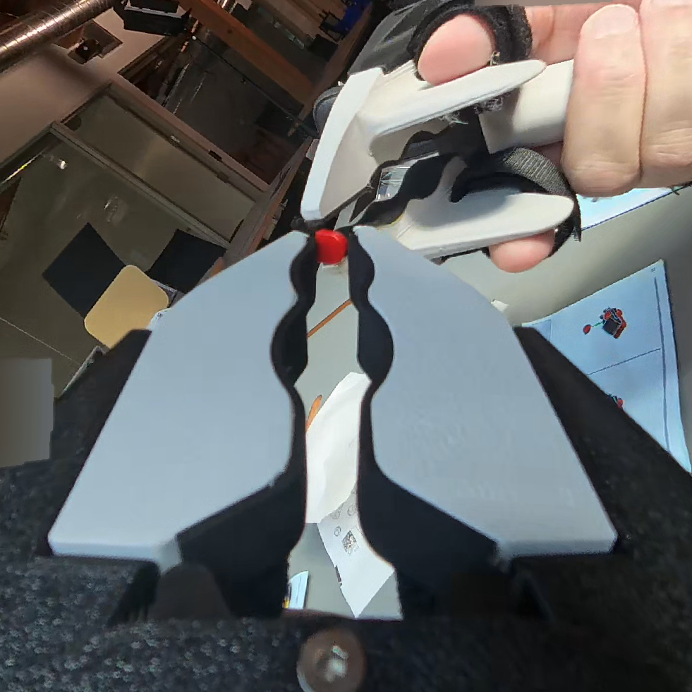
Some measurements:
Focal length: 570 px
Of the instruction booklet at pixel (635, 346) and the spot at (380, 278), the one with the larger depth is the instruction booklet at pixel (635, 346).
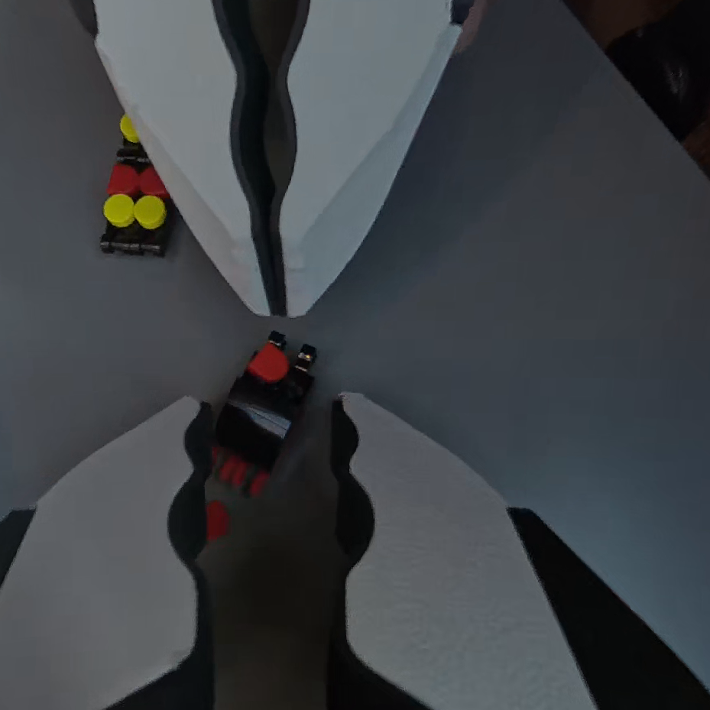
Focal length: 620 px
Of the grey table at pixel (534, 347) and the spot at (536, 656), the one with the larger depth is the grey table at pixel (534, 347).
